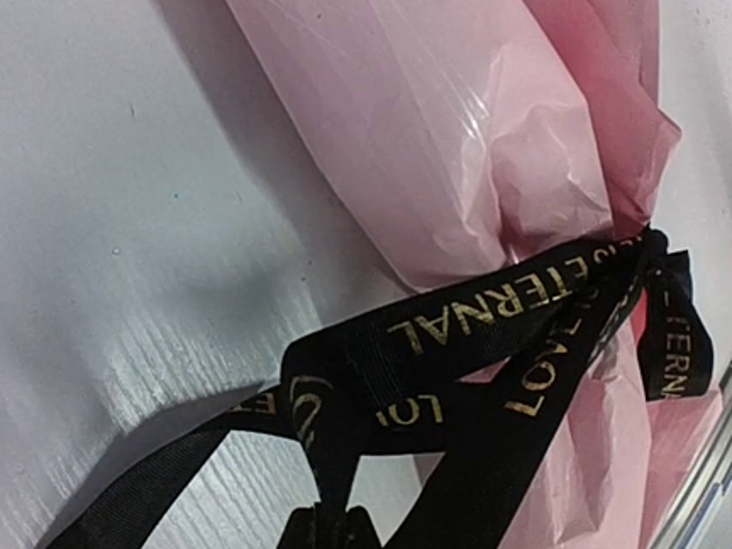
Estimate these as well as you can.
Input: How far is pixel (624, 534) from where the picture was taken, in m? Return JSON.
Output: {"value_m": 0.212}
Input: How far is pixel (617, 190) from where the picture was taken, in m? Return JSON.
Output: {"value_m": 0.177}
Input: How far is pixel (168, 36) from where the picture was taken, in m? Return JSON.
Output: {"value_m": 0.159}
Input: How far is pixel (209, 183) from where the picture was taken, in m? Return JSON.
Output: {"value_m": 0.169}
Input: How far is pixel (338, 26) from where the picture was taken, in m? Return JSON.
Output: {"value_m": 0.124}
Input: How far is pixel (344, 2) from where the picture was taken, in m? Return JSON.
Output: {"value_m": 0.121}
